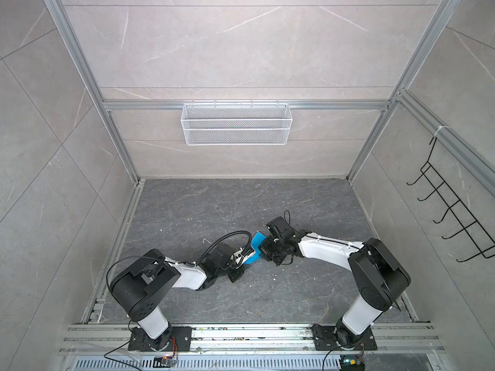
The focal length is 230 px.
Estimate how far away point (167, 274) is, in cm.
48.5
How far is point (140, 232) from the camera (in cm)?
102.6
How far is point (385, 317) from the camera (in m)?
0.79
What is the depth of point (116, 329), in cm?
78.1
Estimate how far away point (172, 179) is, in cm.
123.7
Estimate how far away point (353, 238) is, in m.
1.00
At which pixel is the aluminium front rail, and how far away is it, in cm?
(205, 339), 76.3 cm
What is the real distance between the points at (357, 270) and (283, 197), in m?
0.69
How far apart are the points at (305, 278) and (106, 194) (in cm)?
91.7
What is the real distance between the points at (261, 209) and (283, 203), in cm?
11.6
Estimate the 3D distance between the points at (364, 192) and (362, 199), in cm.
3.7
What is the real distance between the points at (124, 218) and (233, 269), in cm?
65.3
